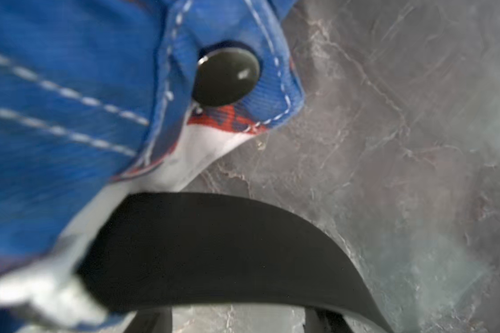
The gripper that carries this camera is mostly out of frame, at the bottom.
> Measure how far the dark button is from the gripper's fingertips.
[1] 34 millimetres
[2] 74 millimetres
2
